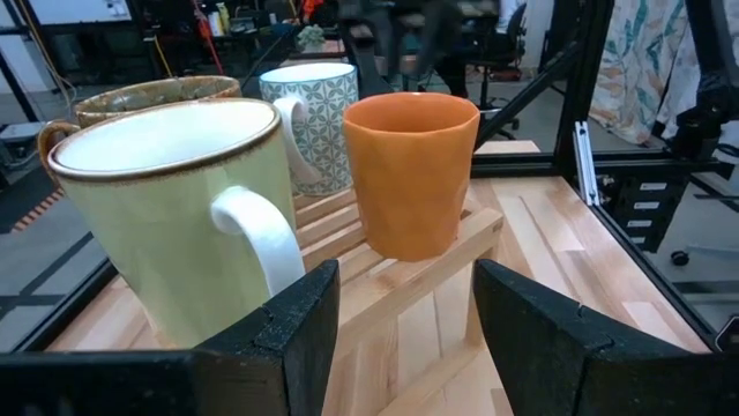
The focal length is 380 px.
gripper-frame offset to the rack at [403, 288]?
1.0 centimetres right, then 7.8 centimetres down, then 12.1 centimetres forward

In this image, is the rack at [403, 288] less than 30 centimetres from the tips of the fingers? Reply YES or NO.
YES

